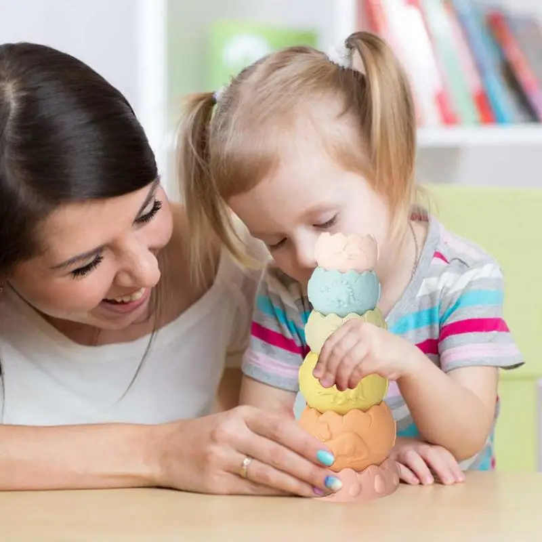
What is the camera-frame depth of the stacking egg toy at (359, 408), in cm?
176.4
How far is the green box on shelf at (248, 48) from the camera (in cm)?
337.9
